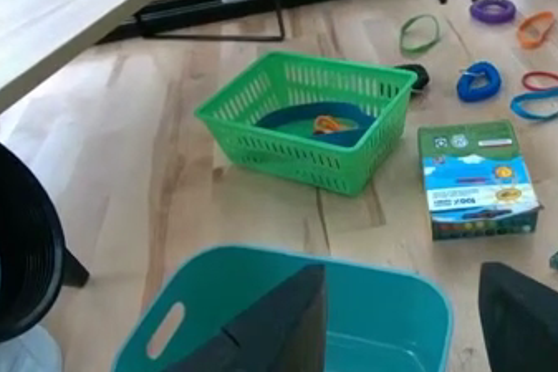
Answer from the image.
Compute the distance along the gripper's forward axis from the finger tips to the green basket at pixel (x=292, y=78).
40.3 cm along the approach axis.
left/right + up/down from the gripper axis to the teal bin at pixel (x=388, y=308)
Move 0.6 cm right and 10.4 cm down.
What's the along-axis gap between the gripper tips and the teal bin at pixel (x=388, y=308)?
Approx. 15.3 cm.
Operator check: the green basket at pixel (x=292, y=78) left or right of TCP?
It's left for the green basket at pixel (x=292, y=78).
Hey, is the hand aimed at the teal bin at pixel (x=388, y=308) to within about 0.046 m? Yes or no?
No.
